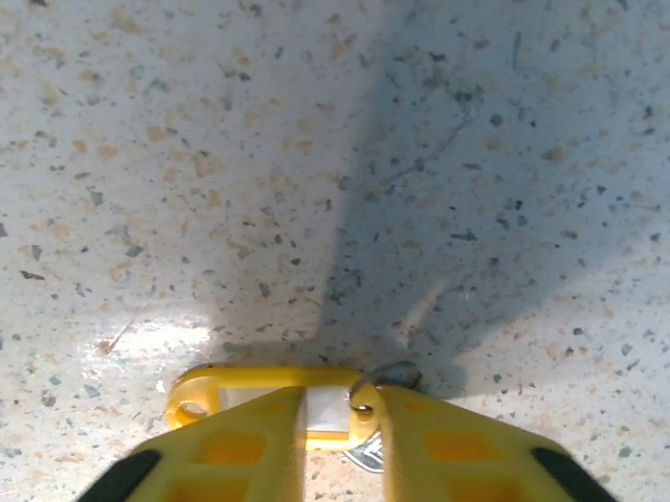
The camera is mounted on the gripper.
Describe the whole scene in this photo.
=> A yellow plastic tag with a white label and a metal ring lies on a pale, speckled surface, partly hidden by yellow gripper fingers at the bottom. A round silver-coloured metal item shows just below the ring. A shadow falls across the surface, and a bright reflection shines on the left.
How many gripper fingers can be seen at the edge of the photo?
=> There are two gripper fingers.
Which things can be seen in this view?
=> Yellow key tag, metal ring, part of a silver metal item, gripper fingers, speckled surface.
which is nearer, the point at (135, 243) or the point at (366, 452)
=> point at (135, 243)
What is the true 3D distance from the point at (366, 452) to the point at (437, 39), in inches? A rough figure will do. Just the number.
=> 4
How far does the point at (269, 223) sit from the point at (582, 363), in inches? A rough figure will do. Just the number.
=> 3
